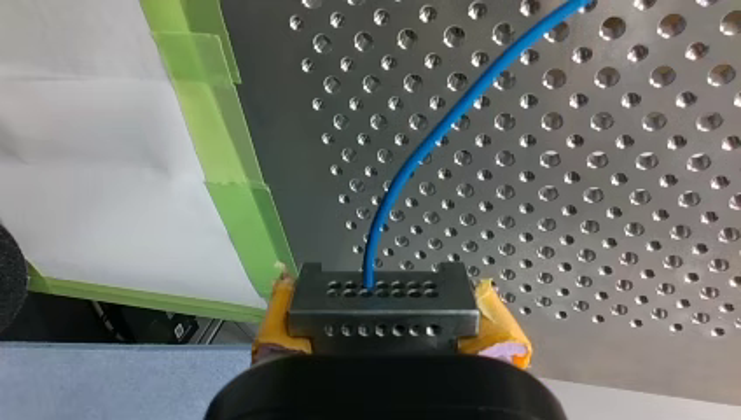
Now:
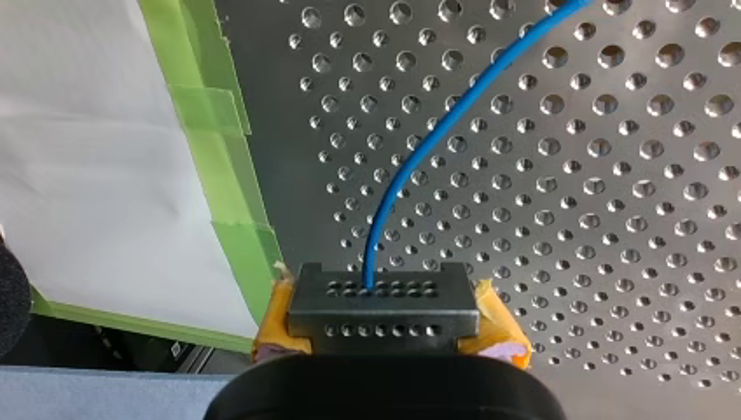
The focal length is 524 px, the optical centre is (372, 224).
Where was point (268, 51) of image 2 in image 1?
out of view
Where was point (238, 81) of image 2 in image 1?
[226, 27]
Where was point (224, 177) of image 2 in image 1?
[215, 132]
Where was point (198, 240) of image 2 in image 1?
[192, 203]
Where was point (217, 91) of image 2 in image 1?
[204, 36]
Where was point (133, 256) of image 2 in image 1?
[127, 224]
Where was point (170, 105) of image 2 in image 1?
[156, 56]
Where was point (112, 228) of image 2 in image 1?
[104, 195]
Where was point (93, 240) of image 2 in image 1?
[86, 209]
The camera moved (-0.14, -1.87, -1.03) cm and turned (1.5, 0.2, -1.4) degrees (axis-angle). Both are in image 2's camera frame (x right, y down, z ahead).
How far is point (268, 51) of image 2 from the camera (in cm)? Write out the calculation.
In image 1: out of view, so can't triangulate
Depth ≈ 24.5 cm
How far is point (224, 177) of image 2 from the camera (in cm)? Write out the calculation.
In image 1: (215, 132)
Lens distortion: small
With the camera's turn undone = (215, 132) rotated by (-1.5, -0.2, 1.4) degrees = (216, 142)
Disparity in y = 142 - 177 = -35 px
Pixels from centre = 142 - 224 = -82 px
Depth = (focal length * move down - pixels from centre * move ahead) / disparity = (524 * (-1.87) - (-82) * (-1.03)) / (-35) = (-979.88 - 84.46) / (-35) = -1064.34 / (-35) = 30.4 cm
